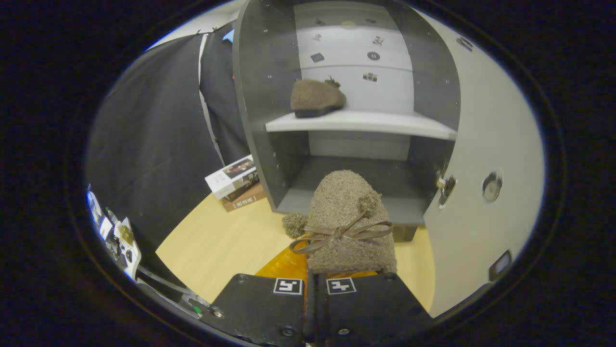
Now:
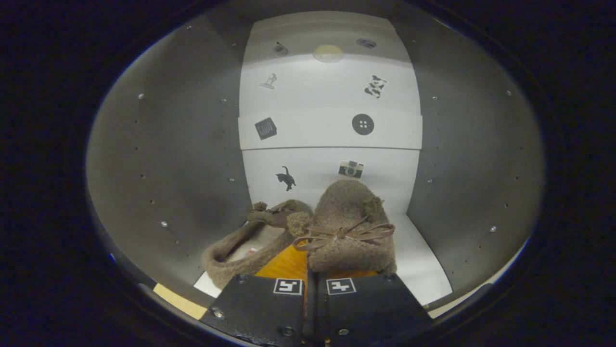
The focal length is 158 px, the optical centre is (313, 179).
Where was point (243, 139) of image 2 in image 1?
[302, 63]
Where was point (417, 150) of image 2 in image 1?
[410, 71]
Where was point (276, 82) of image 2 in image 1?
[321, 38]
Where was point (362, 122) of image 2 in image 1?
[373, 55]
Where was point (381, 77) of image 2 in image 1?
[381, 37]
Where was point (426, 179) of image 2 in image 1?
[417, 84]
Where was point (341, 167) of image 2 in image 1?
[364, 76]
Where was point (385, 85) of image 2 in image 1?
[384, 40]
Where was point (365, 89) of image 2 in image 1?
[373, 42]
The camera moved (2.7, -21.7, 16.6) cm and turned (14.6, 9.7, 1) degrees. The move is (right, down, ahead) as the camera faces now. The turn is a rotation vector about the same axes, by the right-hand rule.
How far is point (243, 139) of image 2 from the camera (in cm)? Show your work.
Same point in image 1: (302, 63)
Lens distortion: too large to triangulate
Depth ≈ 27.4 cm
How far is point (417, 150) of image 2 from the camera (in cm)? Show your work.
Same point in image 1: (410, 71)
Lens distortion: too large to triangulate
Depth ≈ 24.0 cm
